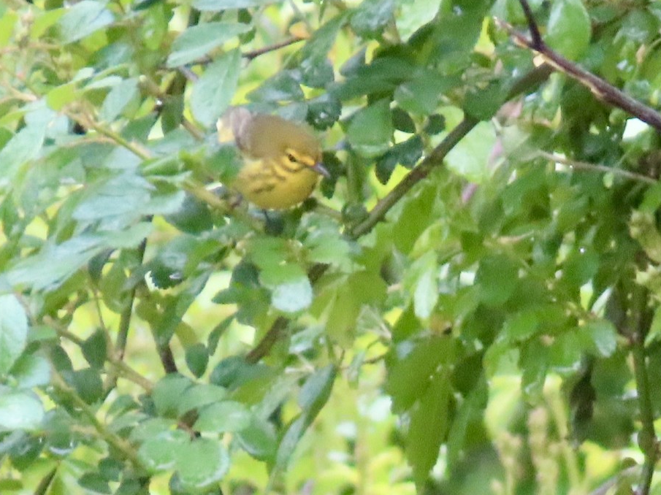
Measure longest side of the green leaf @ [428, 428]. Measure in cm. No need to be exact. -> 6 centimetres
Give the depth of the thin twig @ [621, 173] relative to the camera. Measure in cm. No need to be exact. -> 87 centimetres
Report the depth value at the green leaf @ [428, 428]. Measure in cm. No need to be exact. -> 94 centimetres
